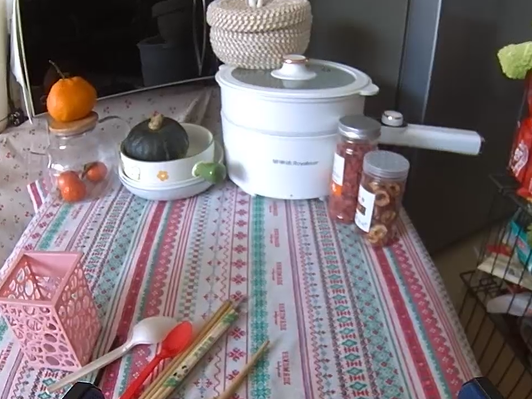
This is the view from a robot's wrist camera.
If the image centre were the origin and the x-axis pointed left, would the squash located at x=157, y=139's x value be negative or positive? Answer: Positive.
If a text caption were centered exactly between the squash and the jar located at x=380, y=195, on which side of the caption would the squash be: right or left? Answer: Left.
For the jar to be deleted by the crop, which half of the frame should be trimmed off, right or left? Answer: Right.
